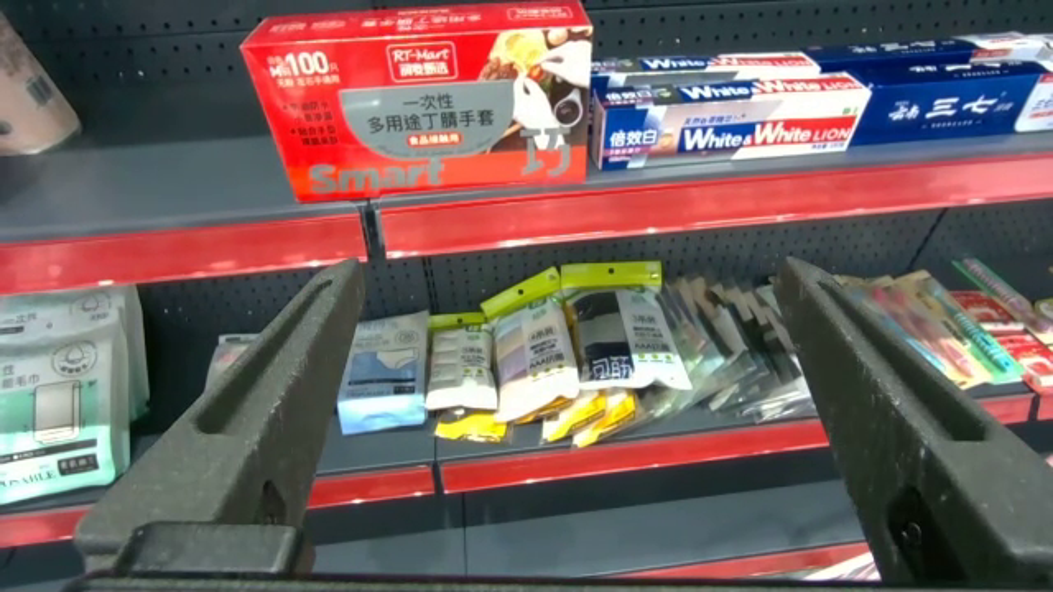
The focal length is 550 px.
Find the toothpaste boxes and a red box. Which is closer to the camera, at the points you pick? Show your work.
Toothpaste boxes: pixel (742, 134), depth ~ 43.9 cm
Red box: pixel (418, 74), depth ~ 37.1 cm
Depths: 37.1 < 43.9
Closer to the camera: red box
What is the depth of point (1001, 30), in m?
0.69
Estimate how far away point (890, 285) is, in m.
0.88
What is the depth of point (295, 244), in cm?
42.7
